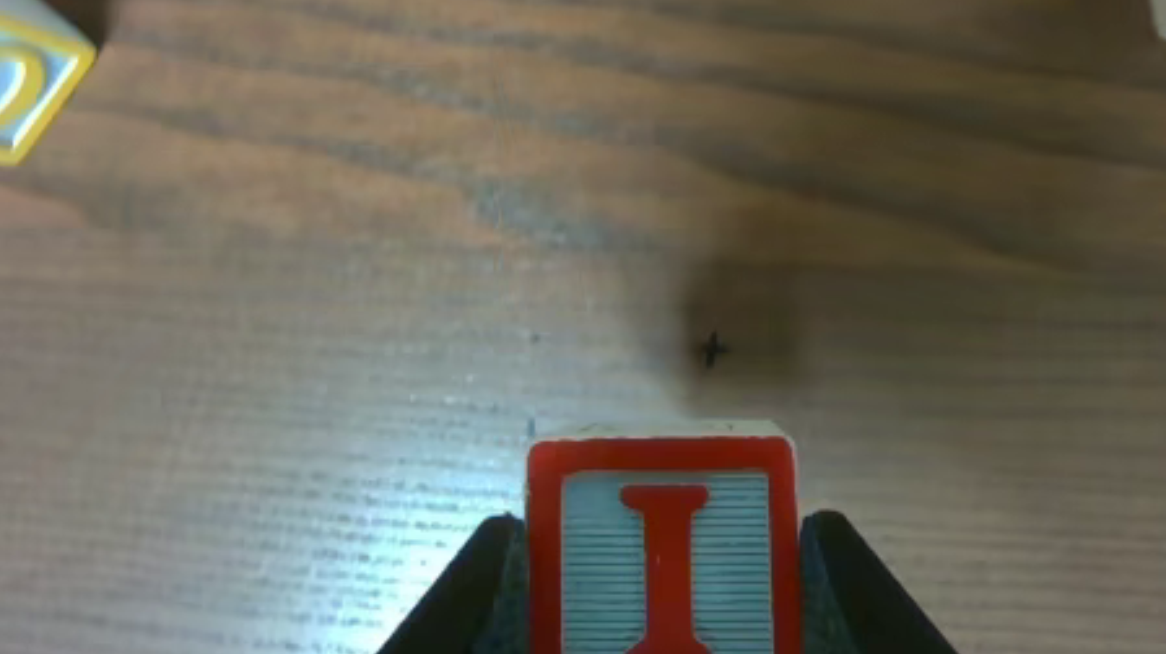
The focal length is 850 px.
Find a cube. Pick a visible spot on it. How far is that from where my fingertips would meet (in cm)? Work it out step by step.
Where the fingertips would meet: at (650, 585), depth ≈ 9.5 cm
Cube: at (663, 502), depth ≈ 8.7 cm
Forward = object depth − fingertip depth = 8.7 − 9.5 = -0.8 cm
Right of the fingertips ≈ 0.1 cm
Down from the fingertips ≈ -1.2 cm
Total distance = √(forward² + right² + down²) = √((-0.8)² + 0.1² + (-1.2)²) = 1.4 cm
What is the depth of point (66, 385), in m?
0.17
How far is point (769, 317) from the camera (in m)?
0.16
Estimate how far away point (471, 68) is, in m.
0.16
